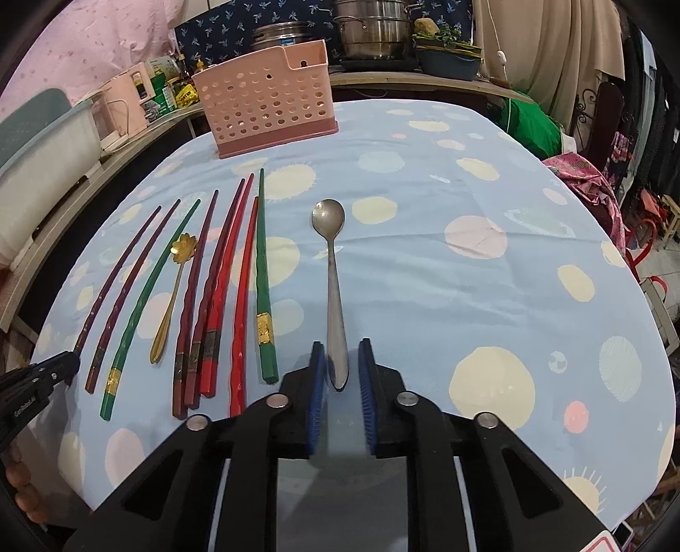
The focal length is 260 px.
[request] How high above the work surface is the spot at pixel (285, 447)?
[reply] 48 millimeters.
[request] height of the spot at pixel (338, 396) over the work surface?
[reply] 0 millimeters.
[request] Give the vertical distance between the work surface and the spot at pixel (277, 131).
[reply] 18 millimeters.
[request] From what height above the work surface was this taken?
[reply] 123 millimeters.
